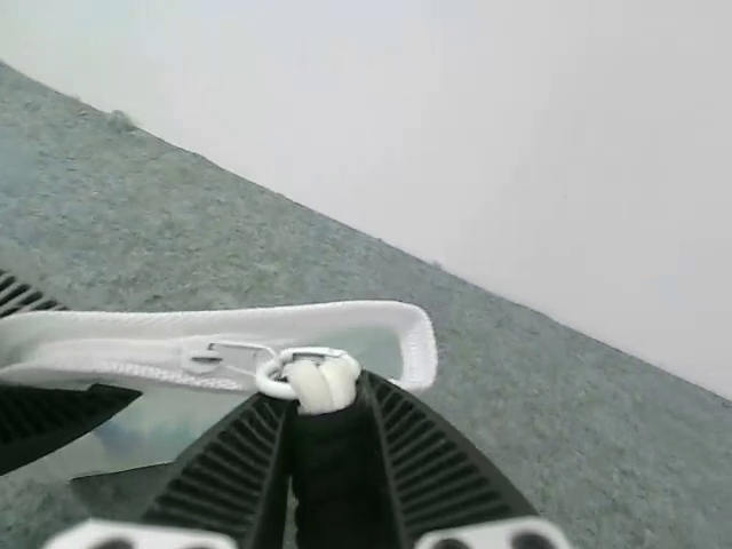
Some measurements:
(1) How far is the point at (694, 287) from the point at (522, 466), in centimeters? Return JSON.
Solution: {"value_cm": 30.7}
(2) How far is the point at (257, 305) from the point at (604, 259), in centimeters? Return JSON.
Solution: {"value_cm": 38.3}
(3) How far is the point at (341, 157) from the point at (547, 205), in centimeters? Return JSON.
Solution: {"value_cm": 24.1}
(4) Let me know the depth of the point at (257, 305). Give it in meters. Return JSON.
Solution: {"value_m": 0.467}
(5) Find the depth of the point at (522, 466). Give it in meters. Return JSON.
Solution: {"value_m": 0.423}
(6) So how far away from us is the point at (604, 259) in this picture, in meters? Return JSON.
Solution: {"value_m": 0.580}
